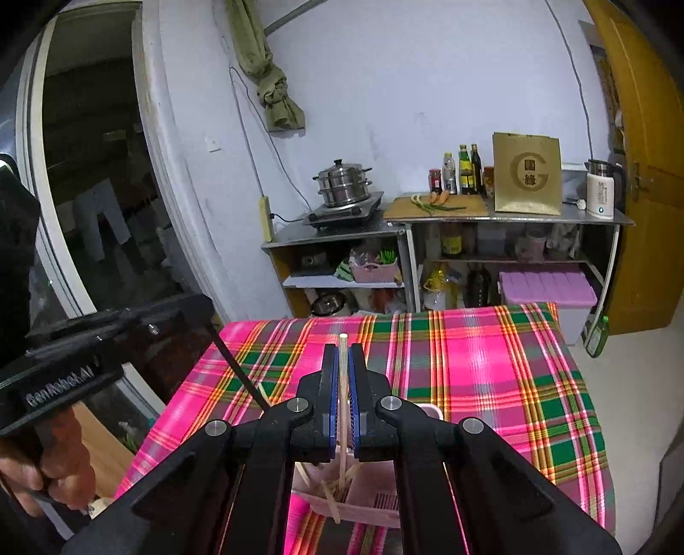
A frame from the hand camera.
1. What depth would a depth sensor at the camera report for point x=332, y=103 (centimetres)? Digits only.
124.4
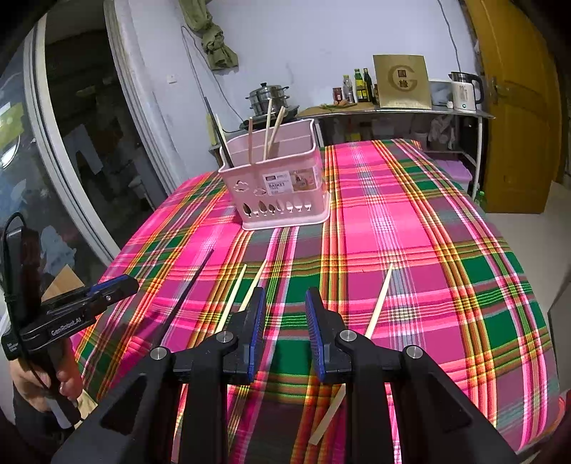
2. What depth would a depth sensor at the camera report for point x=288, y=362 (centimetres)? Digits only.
17.6
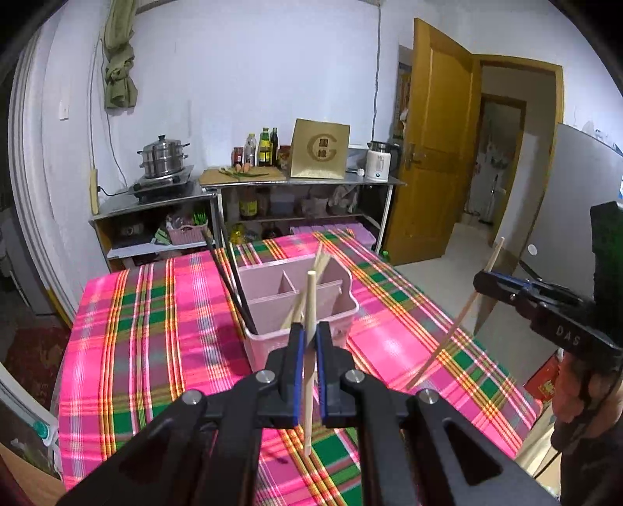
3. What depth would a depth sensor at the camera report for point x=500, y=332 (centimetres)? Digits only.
108.4
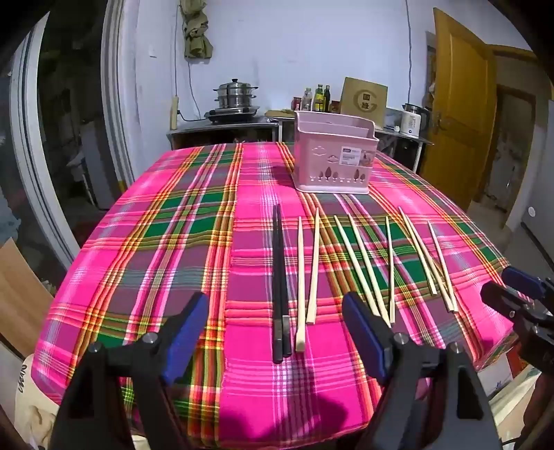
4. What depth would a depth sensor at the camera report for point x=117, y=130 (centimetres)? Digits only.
84.7
